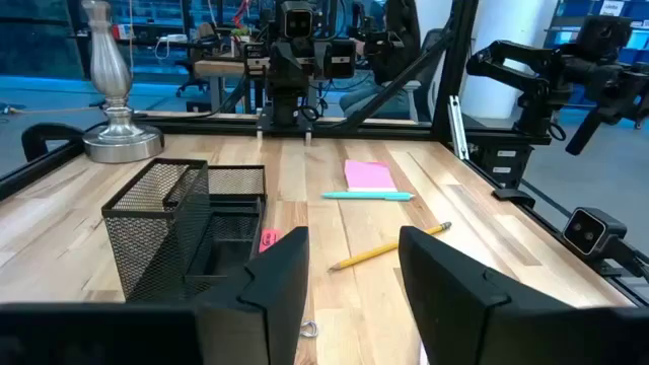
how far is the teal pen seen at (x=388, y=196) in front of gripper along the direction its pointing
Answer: 36.8 cm.
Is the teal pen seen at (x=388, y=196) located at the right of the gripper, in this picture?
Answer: Yes.
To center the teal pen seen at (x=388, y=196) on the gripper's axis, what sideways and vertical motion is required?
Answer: 8.2 cm to the right, then 13.0 cm down.
